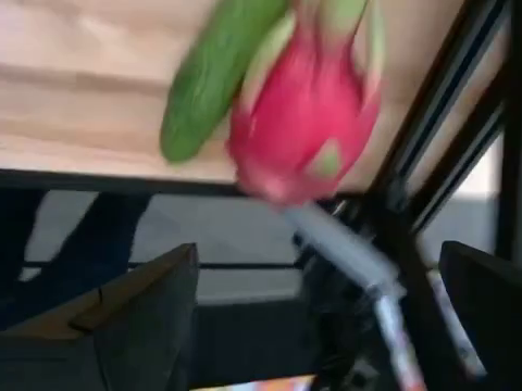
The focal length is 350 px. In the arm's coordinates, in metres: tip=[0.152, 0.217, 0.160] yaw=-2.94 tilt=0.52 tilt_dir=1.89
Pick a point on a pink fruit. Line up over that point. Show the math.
Pink fruit: pixel (305, 110)
Going straight down, the gripper lands at: (298, 59)
Offset right in the image ≈ 0.003 m
Offset up in the image ≈ -0.024 m
Image right, in the arm's axes = (cos(yaw), sin(yaw)) = (cos(-2.94), sin(-2.94)) = (-0.980, -0.200)
Image up, in the arm's axes = (-sin(yaw), cos(yaw)) = (0.200, -0.980)
Move = offset right × image right + offset up × image up = 0.003 × (-0.980, -0.200) + (-0.024) × (0.200, -0.980) = (-0.008, 0.023) m
Goal = tip + move = (0.152, 0.217) + (-0.008, 0.023) = (0.144, 0.240) m
Distance to move = √((-0.008)² + 0.023²) = 0.024 m
Lined up before moving (within 0.02 m)? 0.024 ≥ 0.02, so no
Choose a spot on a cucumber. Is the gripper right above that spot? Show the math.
Cucumber: pixel (203, 90)
Going straight down, the gripper lands at: (298, 59)
Offset right in the image ≈ -0.056 m
Offset up in the image ≈ -0.029 m
Image right, in the arm's axes = (cos(yaw), sin(yaw)) = (cos(-2.94), sin(-2.94)) = (-0.980, -0.200)
Image up, in the arm's axes = (-sin(yaw), cos(yaw)) = (0.200, -0.980)
Move = offset right × image right + offset up × image up = -0.056 × (-0.980, -0.200) + (-0.029) × (0.200, -0.980) = (0.049, 0.040) m
Goal = tip + move = (0.152, 0.217) + (0.049, 0.040) = (0.201, 0.257) m
Distance to move = √(0.049² + 0.040²) = 0.063 m
Lined up (within 0.02 m)? 0.063 ≥ 0.02, so no
